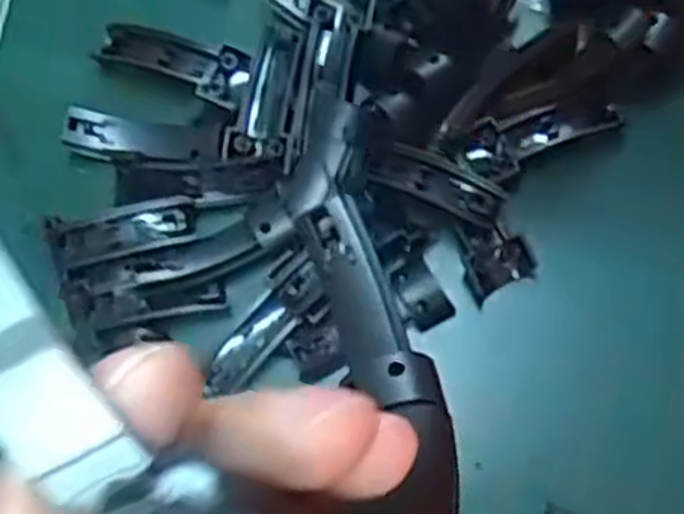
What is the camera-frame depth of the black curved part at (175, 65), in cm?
36.2
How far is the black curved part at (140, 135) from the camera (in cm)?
35.6
